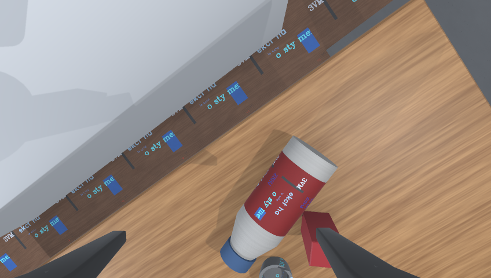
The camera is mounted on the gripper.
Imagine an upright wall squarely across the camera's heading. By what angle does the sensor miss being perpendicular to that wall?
10 deg
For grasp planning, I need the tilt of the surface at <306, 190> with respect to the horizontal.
20 deg
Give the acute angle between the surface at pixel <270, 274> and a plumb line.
90 deg
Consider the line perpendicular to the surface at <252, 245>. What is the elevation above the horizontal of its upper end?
70 deg
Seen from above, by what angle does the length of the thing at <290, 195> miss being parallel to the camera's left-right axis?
56 deg
